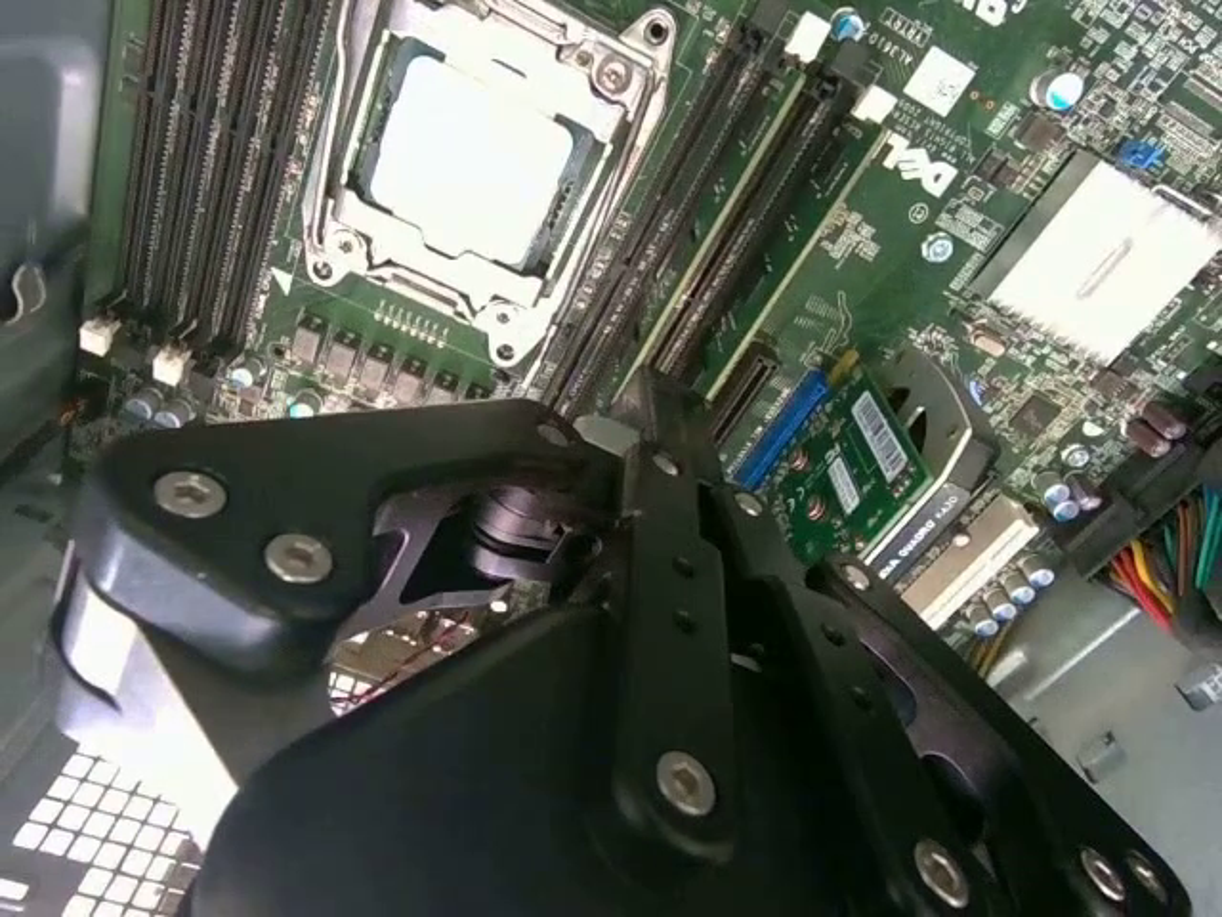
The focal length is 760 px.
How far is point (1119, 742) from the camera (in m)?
0.226
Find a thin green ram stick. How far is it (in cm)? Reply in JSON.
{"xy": [781, 251], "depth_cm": 18.6}
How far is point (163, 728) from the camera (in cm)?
7.1
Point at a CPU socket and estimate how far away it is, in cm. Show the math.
Position in the image: (468, 155)
Endpoints: (322, 131), (620, 197)
Span in the image = √((620 − 322)² + (197 − 131)²) = 305 px
True span ≈ 7.7 cm
Depth = focal length × true span / span in the image = 760 × 7.7 / 305 = 19.2 cm
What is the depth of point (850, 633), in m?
0.099
